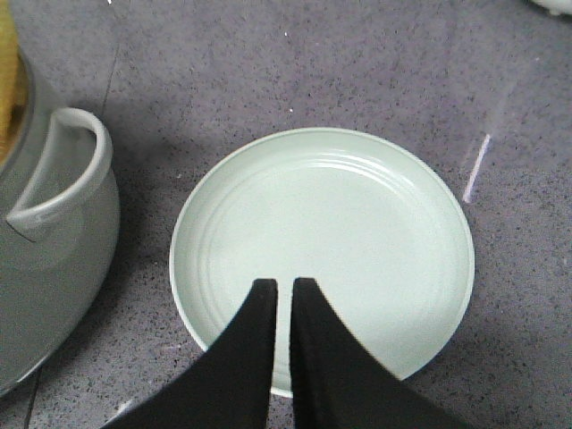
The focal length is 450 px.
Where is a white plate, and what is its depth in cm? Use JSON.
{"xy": [338, 207], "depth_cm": 33.5}
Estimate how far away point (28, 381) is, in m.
0.290
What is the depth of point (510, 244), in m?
0.316
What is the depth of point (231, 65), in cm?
45.0
